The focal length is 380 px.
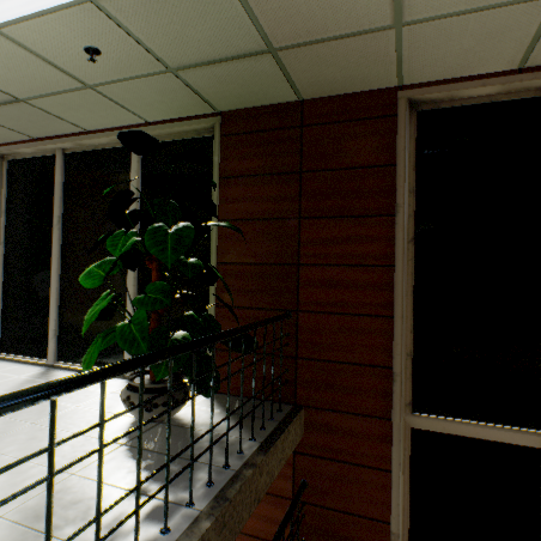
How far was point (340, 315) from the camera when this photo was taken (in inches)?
157

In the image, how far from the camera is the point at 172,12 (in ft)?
9.02

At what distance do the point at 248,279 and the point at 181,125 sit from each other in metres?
2.09

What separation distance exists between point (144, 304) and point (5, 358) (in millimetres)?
4052

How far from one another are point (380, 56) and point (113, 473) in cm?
388

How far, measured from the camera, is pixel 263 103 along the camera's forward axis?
167 inches

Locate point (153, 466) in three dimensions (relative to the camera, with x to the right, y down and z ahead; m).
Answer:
(-0.84, 1.40, 2.73)

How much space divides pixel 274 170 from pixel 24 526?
3608 millimetres

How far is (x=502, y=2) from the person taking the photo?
2.68m

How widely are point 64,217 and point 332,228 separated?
3.98 m

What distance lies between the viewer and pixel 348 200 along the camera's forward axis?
3.99 metres

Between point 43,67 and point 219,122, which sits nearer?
point 43,67

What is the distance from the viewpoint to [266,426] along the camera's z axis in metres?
3.53

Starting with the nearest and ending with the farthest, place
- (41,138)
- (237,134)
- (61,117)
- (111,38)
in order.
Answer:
(111,38) → (237,134) → (61,117) → (41,138)

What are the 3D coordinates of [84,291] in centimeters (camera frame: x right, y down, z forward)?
(-265, 30, 535)

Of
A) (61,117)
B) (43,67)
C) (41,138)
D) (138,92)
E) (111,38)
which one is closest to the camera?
(111,38)

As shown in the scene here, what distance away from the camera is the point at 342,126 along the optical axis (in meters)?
4.02

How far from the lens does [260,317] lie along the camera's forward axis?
4.28 metres

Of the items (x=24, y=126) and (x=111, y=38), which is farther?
(x=24, y=126)

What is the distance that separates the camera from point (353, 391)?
3.94 meters

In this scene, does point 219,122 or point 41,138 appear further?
point 41,138

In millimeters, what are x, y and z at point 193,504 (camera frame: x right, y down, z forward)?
(-464, 1393, 2290)

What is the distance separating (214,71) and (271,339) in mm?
2772
